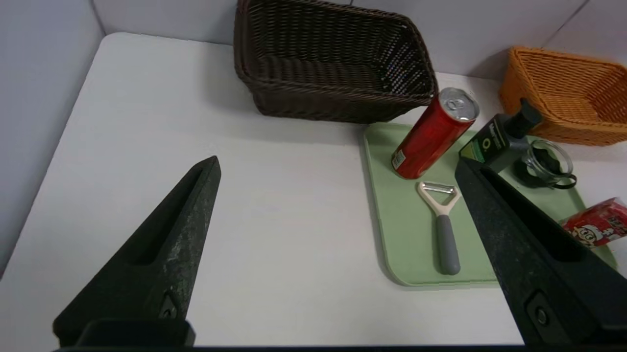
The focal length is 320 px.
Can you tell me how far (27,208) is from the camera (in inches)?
15.00

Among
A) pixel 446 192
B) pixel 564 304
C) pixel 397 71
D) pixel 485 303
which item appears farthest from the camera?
pixel 397 71

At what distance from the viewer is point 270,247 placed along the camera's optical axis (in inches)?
15.57

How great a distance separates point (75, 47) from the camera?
460 mm

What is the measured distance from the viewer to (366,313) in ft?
1.231

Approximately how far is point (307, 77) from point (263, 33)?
0.336 feet

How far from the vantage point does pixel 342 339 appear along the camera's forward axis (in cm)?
35.7

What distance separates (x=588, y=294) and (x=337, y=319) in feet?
1.098

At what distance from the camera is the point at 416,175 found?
18.72 inches

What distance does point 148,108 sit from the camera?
1.547 feet

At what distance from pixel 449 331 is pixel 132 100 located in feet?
1.774

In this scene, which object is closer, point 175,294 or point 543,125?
point 175,294

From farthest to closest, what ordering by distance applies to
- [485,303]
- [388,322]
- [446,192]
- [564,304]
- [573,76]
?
1. [573,76]
2. [446,192]
3. [485,303]
4. [388,322]
5. [564,304]

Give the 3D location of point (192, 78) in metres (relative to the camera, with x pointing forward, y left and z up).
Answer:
(0.518, 0.193, 0.157)

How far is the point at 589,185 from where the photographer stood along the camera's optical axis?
1.801ft

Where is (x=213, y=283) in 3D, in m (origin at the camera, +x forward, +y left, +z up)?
(0.363, 0.111, -0.126)

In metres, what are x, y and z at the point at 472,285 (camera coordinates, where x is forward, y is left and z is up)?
(0.416, -0.215, -0.148)

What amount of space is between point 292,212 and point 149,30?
16.24 inches

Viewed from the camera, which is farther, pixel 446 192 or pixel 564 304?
pixel 446 192

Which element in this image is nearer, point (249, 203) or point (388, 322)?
point (388, 322)

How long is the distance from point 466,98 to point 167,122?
0.410 metres

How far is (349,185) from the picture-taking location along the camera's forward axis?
0.461 meters

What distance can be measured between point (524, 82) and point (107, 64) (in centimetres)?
72.2
